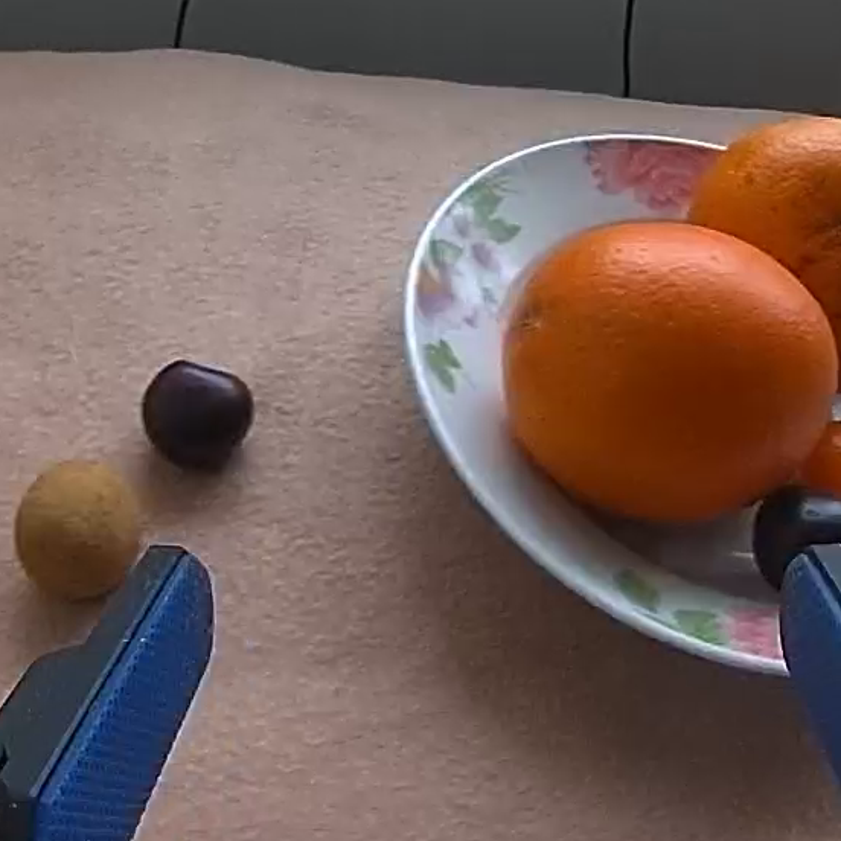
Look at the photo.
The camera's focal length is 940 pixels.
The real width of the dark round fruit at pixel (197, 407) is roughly 2.4 cm.
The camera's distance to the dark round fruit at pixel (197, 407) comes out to 19.7 cm.
